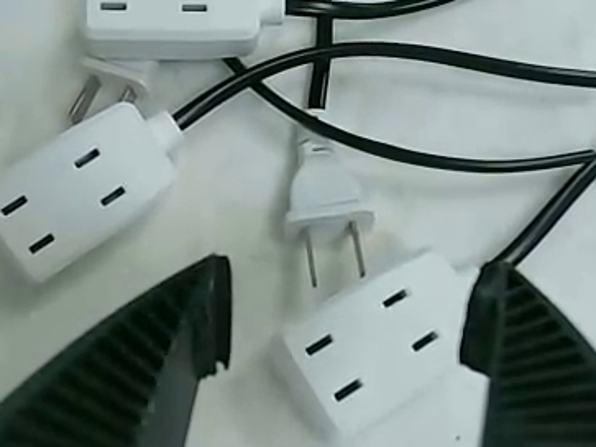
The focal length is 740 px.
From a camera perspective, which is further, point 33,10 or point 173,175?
point 33,10

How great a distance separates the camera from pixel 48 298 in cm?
20.7

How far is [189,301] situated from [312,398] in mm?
66

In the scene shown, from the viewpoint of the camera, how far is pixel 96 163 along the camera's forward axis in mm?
190

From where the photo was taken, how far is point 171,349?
0.357ft

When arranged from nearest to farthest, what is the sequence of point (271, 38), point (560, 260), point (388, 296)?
point (388, 296) → point (560, 260) → point (271, 38)

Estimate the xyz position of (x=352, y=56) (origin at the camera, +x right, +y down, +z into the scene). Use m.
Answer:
(0.016, -0.050, 0.220)

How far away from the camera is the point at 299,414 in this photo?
7.67 inches

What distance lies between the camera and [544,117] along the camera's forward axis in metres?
0.217

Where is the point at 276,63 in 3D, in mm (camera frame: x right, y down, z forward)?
(-6, -47, 215)

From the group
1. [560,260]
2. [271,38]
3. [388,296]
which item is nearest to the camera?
[388,296]

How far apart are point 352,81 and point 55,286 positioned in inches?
4.15

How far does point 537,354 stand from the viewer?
108mm

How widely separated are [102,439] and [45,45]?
0.175 meters

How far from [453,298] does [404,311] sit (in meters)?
0.013

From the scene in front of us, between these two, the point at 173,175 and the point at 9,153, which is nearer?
the point at 173,175

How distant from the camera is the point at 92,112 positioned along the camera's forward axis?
0.222 m

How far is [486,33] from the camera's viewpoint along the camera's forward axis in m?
0.226

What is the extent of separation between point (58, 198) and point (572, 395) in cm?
13.4

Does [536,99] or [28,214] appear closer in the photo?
[28,214]

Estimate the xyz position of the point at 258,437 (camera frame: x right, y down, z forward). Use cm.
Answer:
(-1.0, 5.5, 19.4)

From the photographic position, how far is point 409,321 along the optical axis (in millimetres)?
180

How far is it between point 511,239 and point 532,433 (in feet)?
0.400
